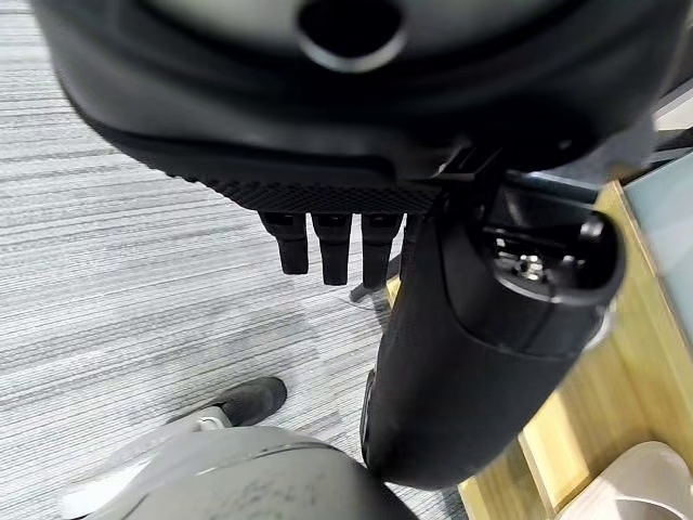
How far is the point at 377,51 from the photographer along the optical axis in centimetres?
4.2

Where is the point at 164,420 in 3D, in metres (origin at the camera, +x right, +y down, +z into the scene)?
(-0.289, 0.216, 0.479)

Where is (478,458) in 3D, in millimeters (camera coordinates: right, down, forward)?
(25, 39, 70)

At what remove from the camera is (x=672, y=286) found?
424 mm

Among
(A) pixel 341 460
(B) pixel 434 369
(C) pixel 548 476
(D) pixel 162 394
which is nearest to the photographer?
(B) pixel 434 369

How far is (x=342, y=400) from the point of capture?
0.570m

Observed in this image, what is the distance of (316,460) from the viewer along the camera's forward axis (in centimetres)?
8.7

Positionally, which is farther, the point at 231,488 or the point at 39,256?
the point at 39,256

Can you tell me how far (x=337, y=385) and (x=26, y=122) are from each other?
623 millimetres

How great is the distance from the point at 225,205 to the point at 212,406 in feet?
1.043

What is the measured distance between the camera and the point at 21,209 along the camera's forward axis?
46.1 cm

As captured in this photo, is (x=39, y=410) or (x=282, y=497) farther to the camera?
(x=39, y=410)

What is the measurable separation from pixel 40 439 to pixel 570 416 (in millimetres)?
680

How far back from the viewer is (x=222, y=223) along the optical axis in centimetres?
54.6

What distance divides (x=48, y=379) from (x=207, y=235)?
0.944 ft

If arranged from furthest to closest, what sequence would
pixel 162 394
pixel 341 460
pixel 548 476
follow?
1. pixel 162 394
2. pixel 548 476
3. pixel 341 460

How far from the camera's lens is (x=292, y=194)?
0.081 metres

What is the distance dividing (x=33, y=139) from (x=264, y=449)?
645 millimetres

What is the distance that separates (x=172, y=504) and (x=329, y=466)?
0.037m

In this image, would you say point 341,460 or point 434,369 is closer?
point 434,369

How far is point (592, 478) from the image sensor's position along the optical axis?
38.0 centimetres

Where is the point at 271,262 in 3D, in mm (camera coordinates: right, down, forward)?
(-156, -18, 564)

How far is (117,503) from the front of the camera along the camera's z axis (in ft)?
0.323
